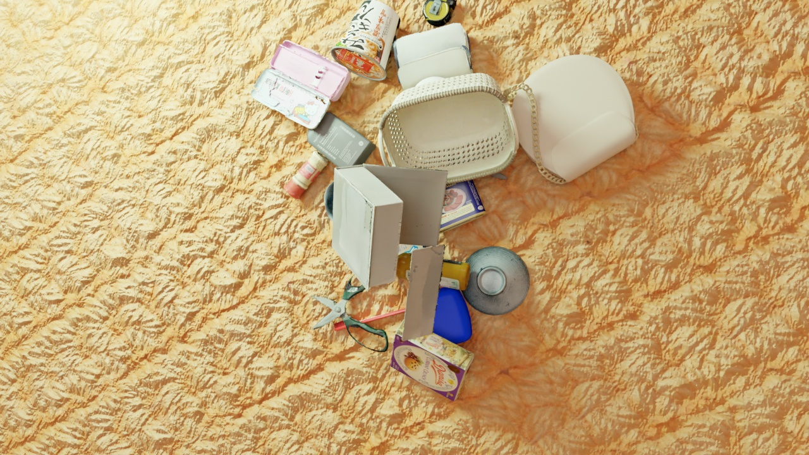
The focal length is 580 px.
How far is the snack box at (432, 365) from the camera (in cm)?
110.3
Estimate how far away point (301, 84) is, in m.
1.217
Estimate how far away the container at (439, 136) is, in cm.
108.0
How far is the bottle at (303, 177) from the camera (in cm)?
123.9
